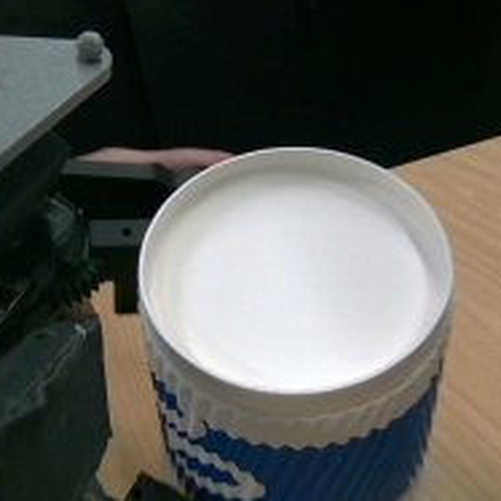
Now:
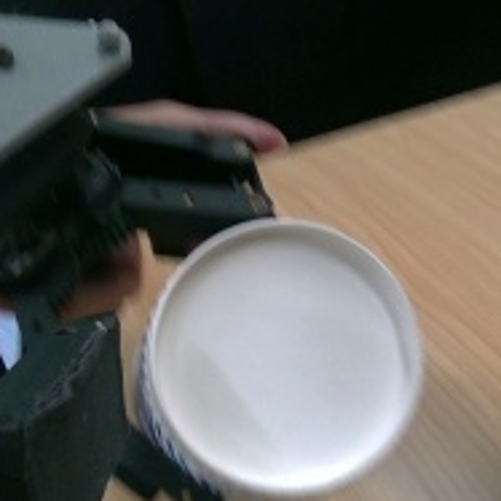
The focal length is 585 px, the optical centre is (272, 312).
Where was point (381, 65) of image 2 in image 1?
[339, 127]
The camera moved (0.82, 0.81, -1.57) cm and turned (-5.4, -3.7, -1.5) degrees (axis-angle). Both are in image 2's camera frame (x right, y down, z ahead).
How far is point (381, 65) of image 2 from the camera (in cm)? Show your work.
Same point in image 1: (339, 127)
Lens distortion: small
With the camera's turn undone = (339, 127) rotated by (5.4, 3.7, 1.5) degrees = (387, 64)
Parallax in x = 387 - 381 = 6 px, too small to triangulate
Estimated depth ≈ 129.1 cm
